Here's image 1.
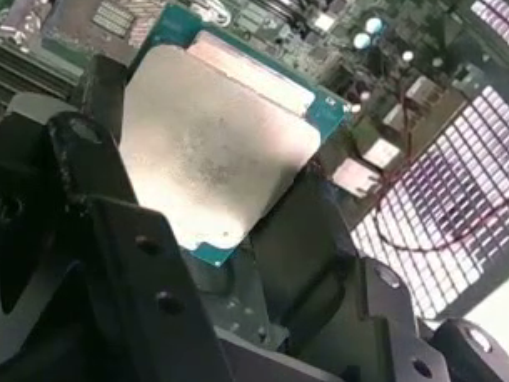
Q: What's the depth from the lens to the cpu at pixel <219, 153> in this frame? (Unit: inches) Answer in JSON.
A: {"estimate_in": 5.7}
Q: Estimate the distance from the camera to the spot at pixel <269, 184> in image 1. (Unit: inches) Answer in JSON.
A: {"estimate_in": 5.9}
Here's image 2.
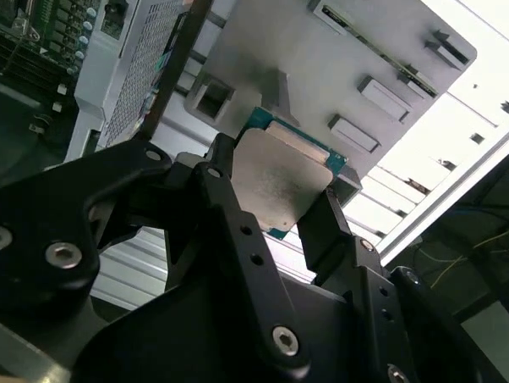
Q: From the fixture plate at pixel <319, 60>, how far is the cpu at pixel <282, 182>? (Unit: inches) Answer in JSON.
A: {"estimate_in": 8.9}
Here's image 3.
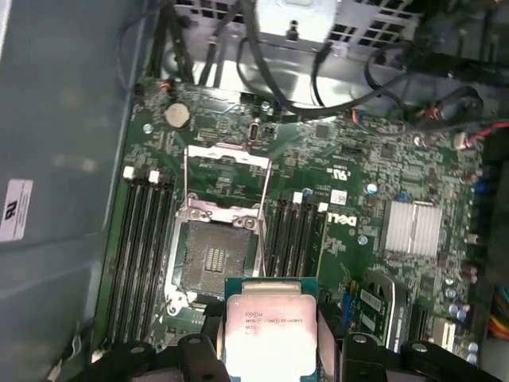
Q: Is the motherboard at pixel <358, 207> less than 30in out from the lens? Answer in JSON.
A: {"estimate": true}
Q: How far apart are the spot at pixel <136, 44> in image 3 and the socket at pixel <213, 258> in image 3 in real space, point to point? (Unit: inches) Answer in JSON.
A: {"estimate_in": 7.5}
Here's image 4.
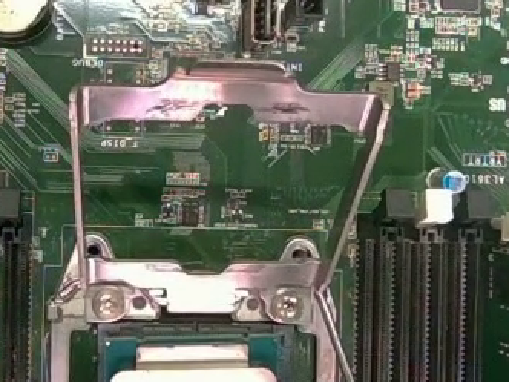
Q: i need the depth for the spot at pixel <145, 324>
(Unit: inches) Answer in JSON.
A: {"estimate_in": 6.1}
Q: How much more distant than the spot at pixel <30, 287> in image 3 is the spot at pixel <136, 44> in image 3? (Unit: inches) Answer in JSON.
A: {"estimate_in": 3.3}
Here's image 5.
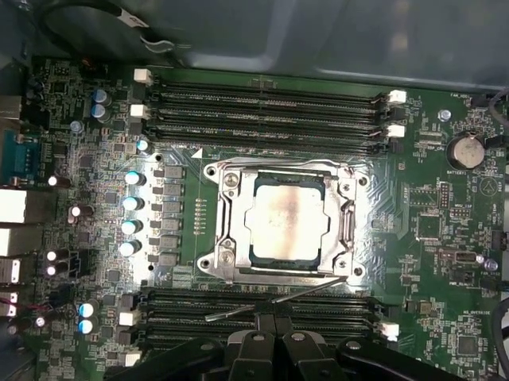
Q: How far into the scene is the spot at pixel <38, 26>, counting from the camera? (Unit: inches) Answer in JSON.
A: {"estimate_in": 5.6}
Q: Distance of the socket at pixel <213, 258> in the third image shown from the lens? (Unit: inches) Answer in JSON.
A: {"estimate_in": 10.3}
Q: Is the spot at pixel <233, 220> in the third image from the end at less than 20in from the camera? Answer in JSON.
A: {"estimate": true}
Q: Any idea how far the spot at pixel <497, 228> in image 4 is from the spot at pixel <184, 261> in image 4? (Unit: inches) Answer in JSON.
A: {"estimate_in": 3.2}
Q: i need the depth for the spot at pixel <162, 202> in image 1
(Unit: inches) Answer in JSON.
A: {"estimate_in": 5.9}
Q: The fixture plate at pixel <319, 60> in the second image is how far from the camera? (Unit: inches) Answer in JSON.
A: {"estimate_in": 12.8}
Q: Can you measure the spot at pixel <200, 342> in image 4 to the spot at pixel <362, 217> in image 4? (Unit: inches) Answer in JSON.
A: {"estimate_in": 2.2}
